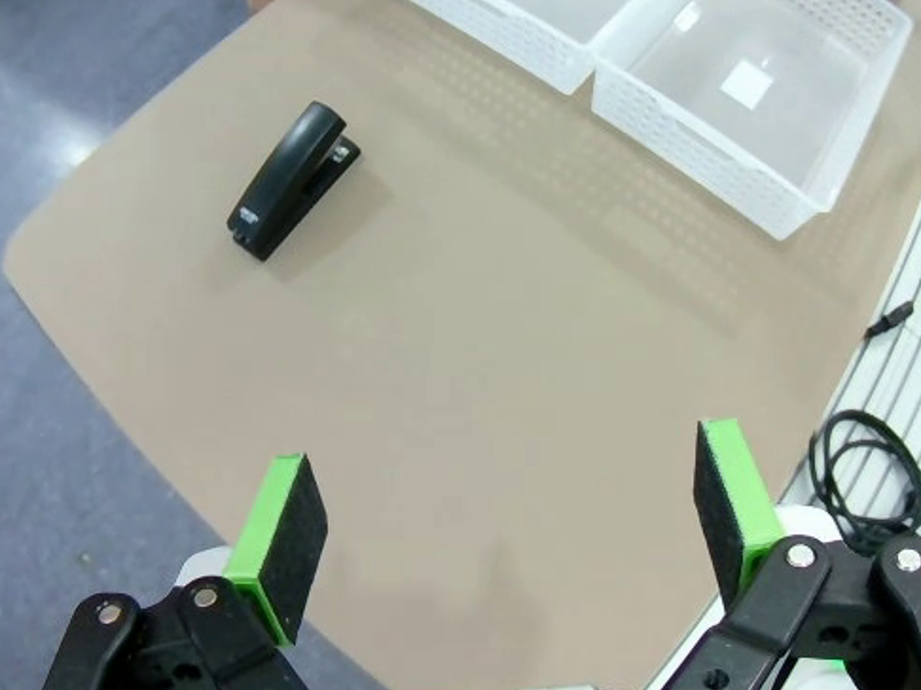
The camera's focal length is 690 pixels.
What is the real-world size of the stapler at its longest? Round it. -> 12 cm
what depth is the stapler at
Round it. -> 48 cm
